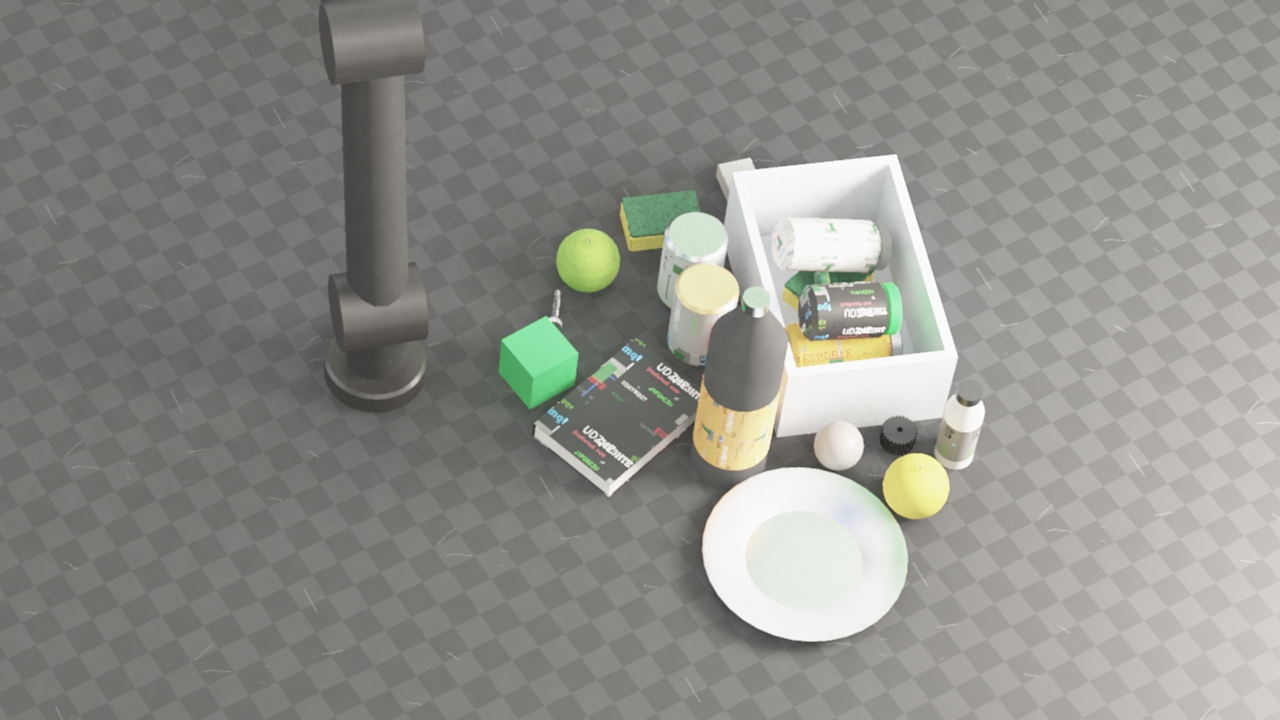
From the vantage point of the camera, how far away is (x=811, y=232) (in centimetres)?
464.4

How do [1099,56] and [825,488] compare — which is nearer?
[825,488]

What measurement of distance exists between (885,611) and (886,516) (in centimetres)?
12.9

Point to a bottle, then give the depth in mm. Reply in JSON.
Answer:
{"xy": [739, 392], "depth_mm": 4405}

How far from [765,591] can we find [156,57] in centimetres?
104.5

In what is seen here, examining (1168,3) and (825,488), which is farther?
(1168,3)

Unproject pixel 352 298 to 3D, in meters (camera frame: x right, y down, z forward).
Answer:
(-0.324, -0.069, 4.460)

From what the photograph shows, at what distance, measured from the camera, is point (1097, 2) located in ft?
16.560

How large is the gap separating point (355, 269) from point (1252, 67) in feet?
4.133

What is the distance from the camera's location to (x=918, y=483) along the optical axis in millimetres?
4506

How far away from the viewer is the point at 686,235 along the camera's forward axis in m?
4.631

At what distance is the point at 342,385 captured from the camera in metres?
4.558

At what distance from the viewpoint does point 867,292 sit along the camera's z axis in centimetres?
456.1

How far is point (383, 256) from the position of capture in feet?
14.491

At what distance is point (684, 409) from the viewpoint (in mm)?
4588

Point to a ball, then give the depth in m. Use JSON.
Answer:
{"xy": [838, 445], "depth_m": 4.546}

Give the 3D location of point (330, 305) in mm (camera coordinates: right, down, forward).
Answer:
(-354, -62, 4532)

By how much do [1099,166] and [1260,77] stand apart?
0.880ft
